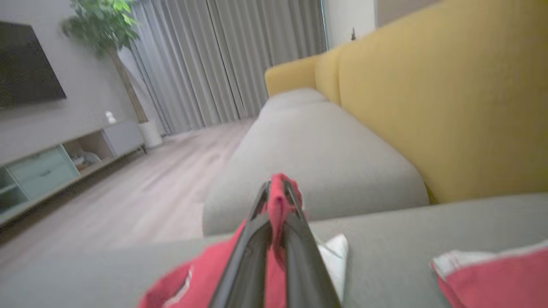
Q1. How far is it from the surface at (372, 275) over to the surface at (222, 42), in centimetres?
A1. 358.2 cm

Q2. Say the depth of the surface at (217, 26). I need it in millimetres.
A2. 2979 mm

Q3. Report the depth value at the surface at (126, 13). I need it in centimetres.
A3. 262.8 cm

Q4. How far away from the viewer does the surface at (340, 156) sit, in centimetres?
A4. 56.5 cm

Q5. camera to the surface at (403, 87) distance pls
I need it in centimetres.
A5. 56.5 cm

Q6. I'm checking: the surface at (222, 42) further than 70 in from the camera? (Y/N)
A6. Y

